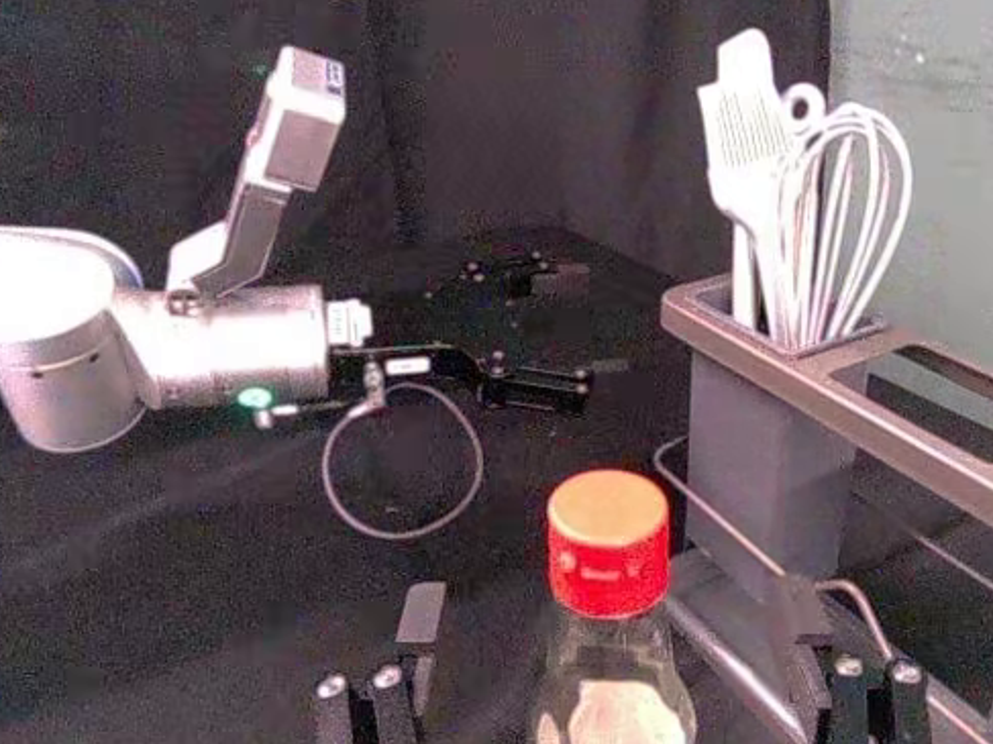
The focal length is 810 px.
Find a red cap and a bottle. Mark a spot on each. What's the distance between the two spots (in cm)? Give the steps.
Red cap: at (608, 516), depth: about 18.7 cm
Bottle: at (612, 706), depth: about 19.7 cm
Gap across the image: about 4.9 cm
Depth gap = 19.7 - 18.7 = 1.0 cm
Total distance = sqrt(gap across the image^2 + depth gap^2) = sqrt(4.9^2 + 1.0^2) = 5.0 cm
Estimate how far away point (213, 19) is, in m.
0.700
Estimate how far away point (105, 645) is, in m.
0.376
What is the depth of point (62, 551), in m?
0.434
